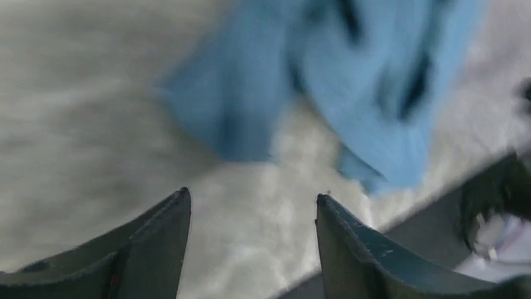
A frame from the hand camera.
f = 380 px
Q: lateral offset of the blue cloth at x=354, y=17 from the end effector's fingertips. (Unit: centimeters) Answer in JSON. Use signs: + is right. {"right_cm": 4.5}
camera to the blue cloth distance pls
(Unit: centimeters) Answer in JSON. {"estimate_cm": 17.2}
